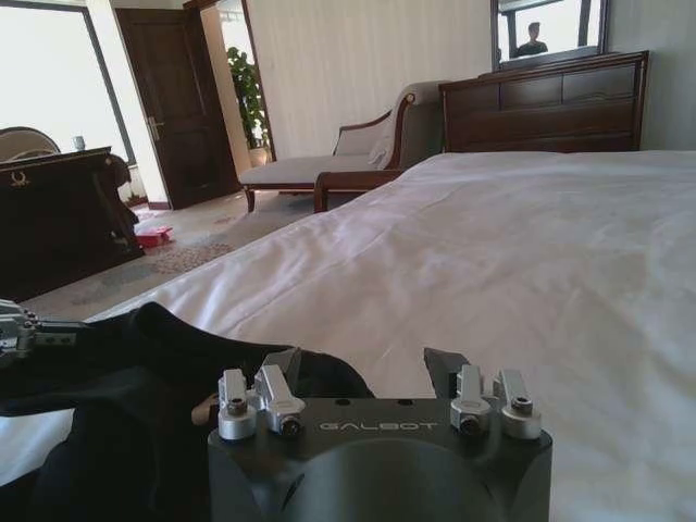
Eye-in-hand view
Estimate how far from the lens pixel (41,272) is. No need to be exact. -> 2.8m
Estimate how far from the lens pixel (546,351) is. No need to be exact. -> 0.4m
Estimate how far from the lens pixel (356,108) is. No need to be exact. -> 3.8m
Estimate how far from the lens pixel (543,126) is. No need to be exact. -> 2.6m
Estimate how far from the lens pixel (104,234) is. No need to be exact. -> 3.2m
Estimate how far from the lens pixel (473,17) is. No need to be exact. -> 3.0m
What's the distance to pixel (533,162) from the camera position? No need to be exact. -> 1.1m
